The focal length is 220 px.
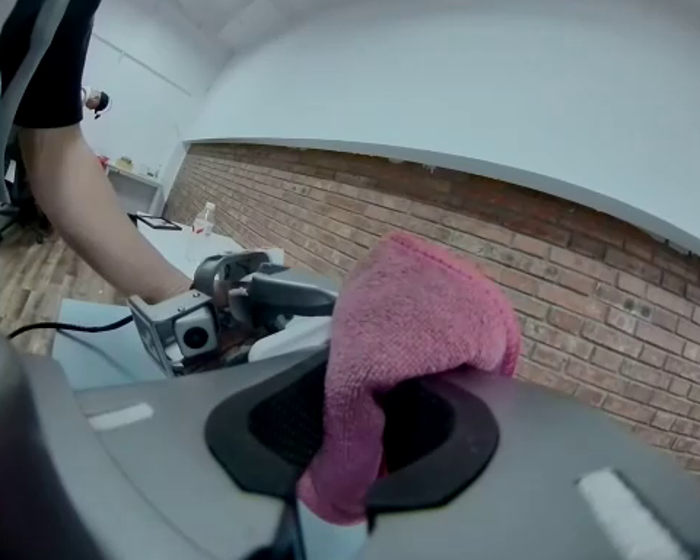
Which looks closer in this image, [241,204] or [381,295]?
[381,295]

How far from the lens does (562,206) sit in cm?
49.6

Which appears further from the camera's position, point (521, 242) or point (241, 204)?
point (241, 204)

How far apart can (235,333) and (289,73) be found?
1877mm

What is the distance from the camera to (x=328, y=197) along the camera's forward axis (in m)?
0.997

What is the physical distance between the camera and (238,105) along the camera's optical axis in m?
1.542

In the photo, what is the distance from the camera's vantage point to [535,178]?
46.2 cm

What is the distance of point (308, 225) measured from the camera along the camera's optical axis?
3.434 ft

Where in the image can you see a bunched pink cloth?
(404, 337)

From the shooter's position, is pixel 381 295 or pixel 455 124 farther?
pixel 455 124

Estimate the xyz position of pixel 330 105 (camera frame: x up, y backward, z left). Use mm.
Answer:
(858, -881, 108)

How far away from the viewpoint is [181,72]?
2.098 meters

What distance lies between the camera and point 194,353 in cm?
14.3

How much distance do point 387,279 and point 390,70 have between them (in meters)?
1.137

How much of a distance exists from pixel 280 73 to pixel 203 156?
1.615m

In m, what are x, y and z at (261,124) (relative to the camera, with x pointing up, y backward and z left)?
(1.033, -1.213, 0.622)

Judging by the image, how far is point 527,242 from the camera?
0.558 m

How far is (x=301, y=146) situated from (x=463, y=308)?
4.202ft
